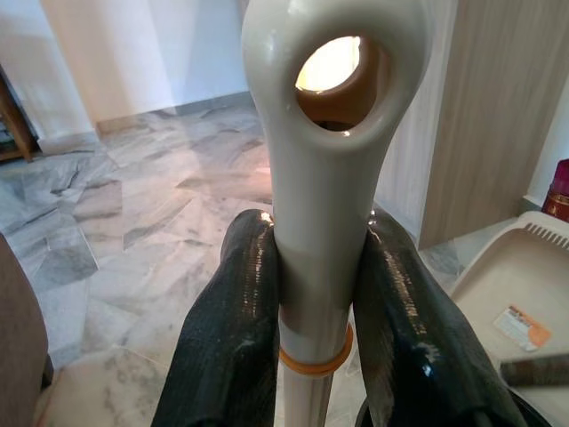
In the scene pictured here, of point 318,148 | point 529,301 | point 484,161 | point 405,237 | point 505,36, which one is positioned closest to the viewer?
point 318,148

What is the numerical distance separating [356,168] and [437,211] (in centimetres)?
115.7

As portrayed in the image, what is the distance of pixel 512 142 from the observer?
1.093 m

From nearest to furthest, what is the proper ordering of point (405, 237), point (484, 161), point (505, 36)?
point (405, 237)
point (505, 36)
point (484, 161)

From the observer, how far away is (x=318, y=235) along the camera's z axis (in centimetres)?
7.1

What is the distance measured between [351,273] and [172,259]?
50.18 inches

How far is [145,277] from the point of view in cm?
120.6

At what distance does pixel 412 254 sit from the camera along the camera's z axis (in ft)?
0.258

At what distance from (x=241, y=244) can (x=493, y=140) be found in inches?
46.38

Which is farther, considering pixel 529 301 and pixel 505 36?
pixel 505 36

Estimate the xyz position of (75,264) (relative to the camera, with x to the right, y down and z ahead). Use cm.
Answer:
(-78.9, 18.4, 129.3)

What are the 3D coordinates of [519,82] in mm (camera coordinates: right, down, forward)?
(628, -363, 977)

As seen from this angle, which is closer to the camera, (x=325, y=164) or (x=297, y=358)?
(x=325, y=164)

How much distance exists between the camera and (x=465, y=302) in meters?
0.590

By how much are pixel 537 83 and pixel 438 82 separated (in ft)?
1.089

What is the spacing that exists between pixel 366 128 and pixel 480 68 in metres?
1.035

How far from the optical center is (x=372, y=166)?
67mm

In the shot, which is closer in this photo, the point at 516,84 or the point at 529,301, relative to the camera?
the point at 529,301

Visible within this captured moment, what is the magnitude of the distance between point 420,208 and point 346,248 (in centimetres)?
112.2

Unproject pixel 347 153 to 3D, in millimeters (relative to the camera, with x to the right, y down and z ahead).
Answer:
(10, -10, 61)

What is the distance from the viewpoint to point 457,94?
0.926 meters

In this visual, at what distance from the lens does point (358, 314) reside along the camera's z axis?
84 mm

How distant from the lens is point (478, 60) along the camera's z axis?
897 mm
